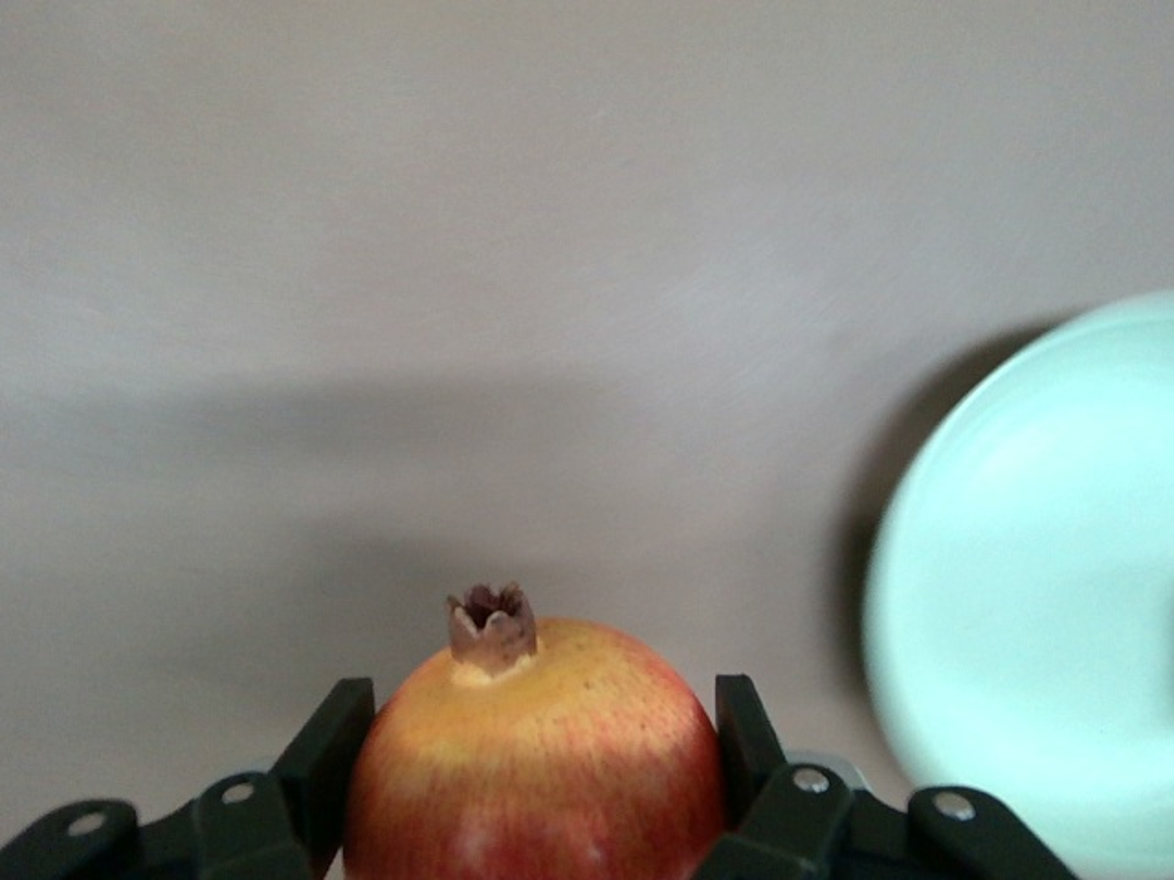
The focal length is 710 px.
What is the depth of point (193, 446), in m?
0.274
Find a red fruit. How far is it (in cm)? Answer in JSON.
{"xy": [553, 756], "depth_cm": 11.3}
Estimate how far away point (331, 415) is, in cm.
27.4
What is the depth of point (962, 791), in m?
0.102
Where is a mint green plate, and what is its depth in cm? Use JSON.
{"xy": [1020, 591], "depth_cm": 28.1}
